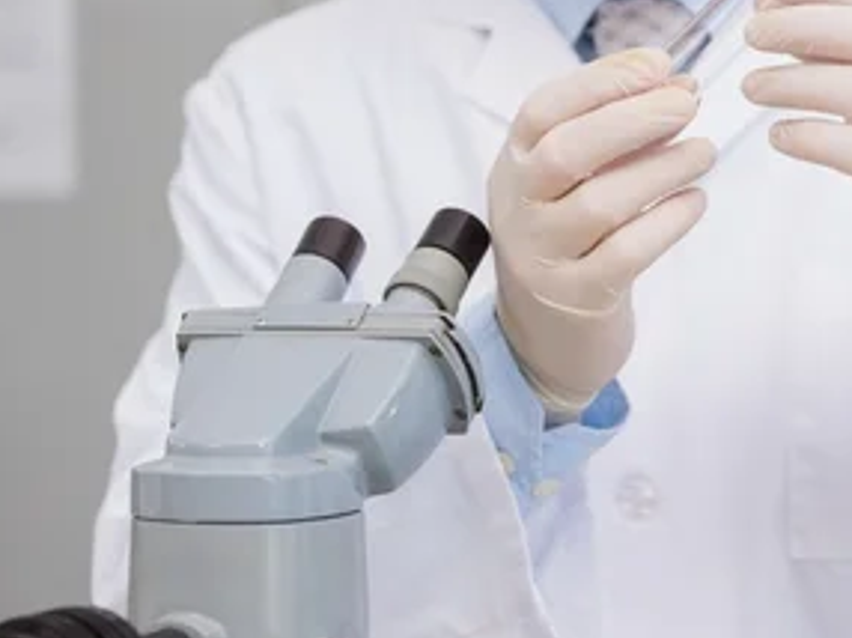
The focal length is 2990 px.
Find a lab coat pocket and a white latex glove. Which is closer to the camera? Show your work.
Lab coat pocket: pixel (838, 433), depth ≈ 149.5 cm
White latex glove: pixel (591, 216), depth ≈ 127.8 cm
Depths: 127.8 < 149.5
Closer to the camera: white latex glove
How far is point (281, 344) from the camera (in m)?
1.132
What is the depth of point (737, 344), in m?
1.517
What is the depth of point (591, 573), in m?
1.457
